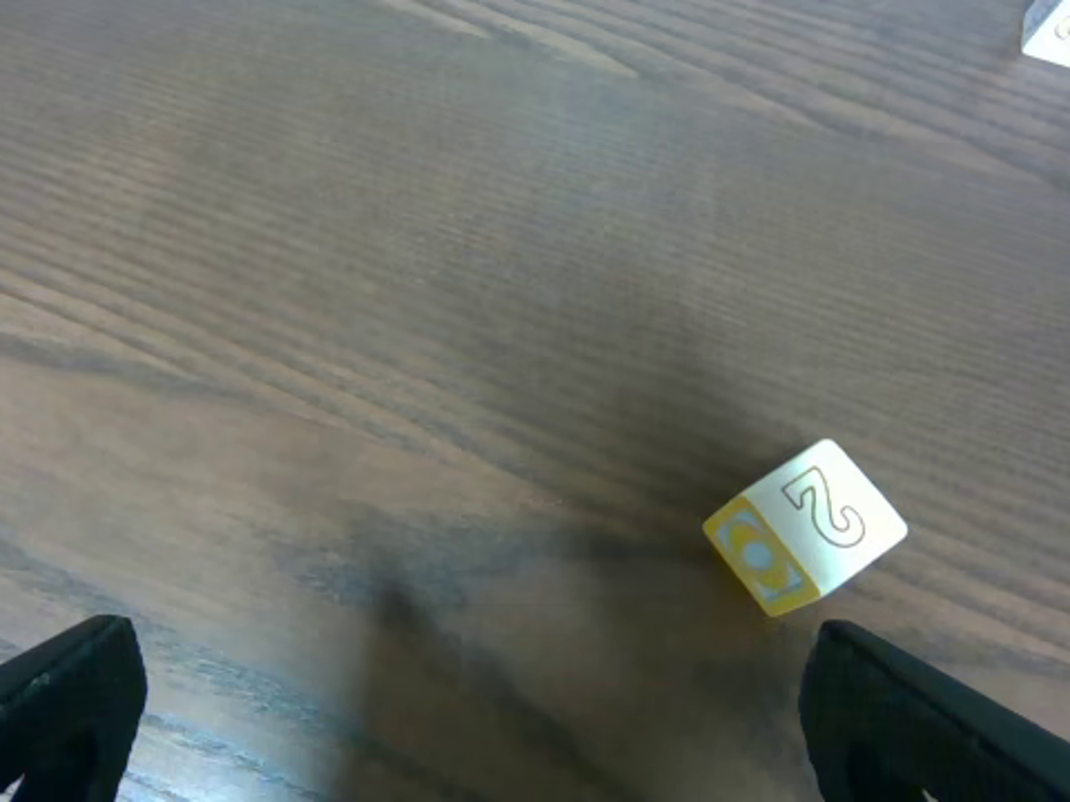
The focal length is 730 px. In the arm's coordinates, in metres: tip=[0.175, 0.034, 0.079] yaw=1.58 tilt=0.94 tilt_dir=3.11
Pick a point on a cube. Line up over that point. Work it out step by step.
Cube: at (810, 524)
Spot straight below the gripper: (439, 713)
Offset right in the image ≈ 0.086 m
Offset up in the image ≈ 0.040 m
Image right, in the arm's axes = (cos(yaw), sin(yaw)) = (cos(1.58), sin(1.58)) = (-0.009, 1.000)
Image up, in the arm's axes = (-sin(yaw), cos(yaw)) = (-1.000, -0.009)
Move = offset right × image right + offset up × image up = 0.086 × (-0.009, 1.000) + 0.040 × (-1.000, -0.009) = (-0.041, 0.086) m
New position = tip + move = (0.175, 0.034) + (-0.041, 0.086) = (0.134, 0.120) m
Distance to move = √((-0.041)² + 0.086²) = 0.095 m
Lined up before moving (within 0.02 m)? 0.095 ≥ 0.02, so no
